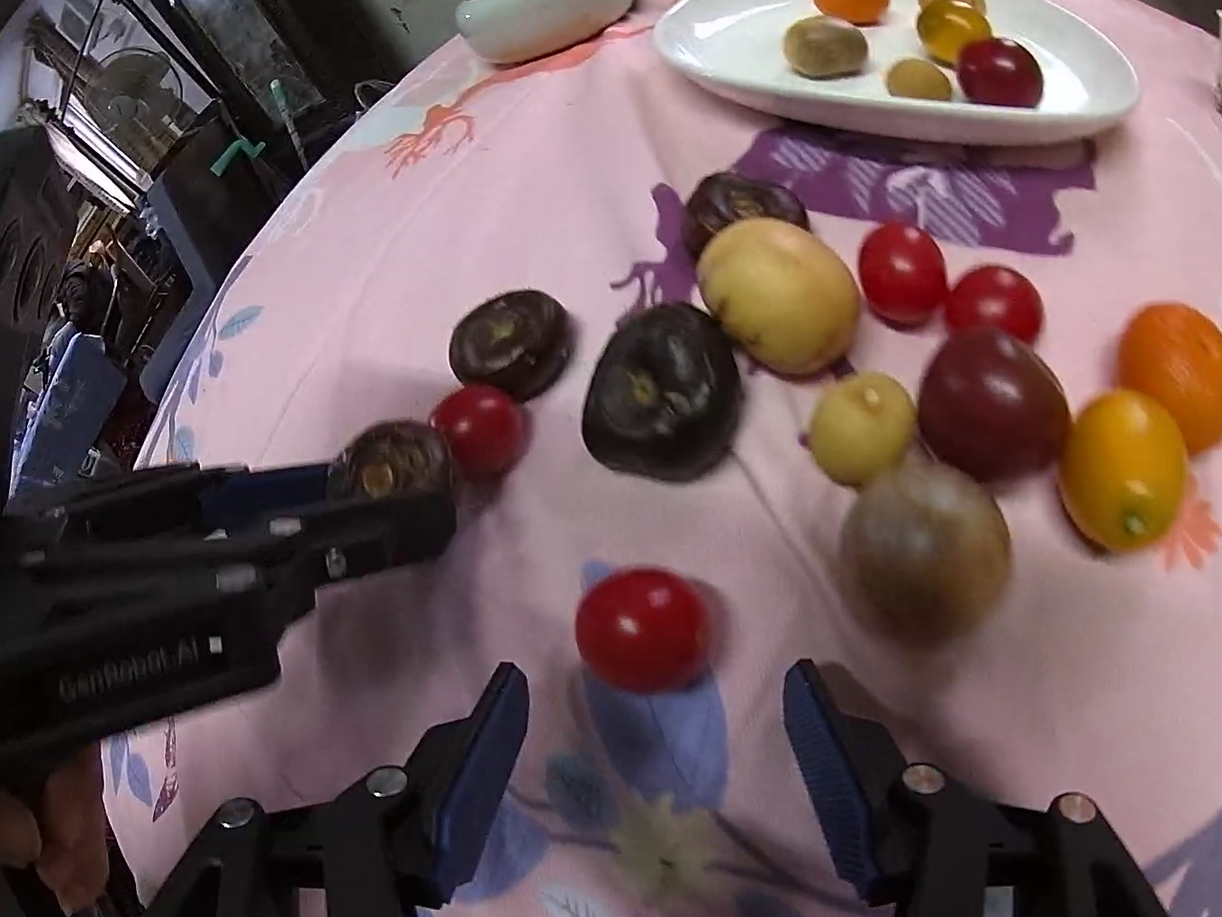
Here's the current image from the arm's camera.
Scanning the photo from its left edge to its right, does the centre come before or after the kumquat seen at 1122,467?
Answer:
Before
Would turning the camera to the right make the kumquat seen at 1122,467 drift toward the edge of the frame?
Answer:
No
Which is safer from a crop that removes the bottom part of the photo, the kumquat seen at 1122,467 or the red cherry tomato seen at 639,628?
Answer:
The kumquat
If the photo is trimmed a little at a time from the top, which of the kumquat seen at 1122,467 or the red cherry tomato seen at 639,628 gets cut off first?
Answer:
The kumquat
